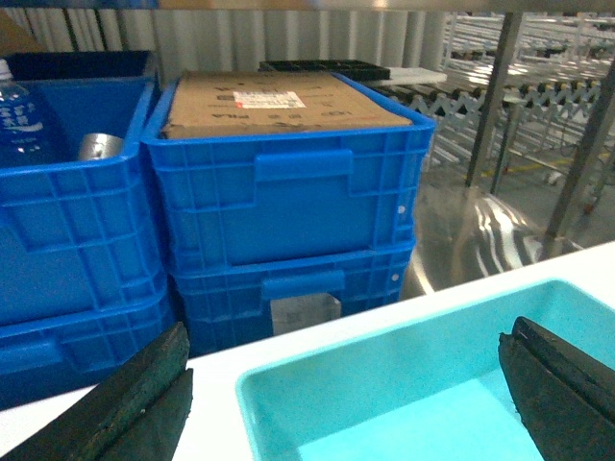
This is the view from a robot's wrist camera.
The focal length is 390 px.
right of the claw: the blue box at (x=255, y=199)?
no

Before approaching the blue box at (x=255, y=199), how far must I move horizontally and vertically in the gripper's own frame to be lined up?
left 7.3 cm and down 10.8 cm

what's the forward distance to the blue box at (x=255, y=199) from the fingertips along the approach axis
31.5 cm

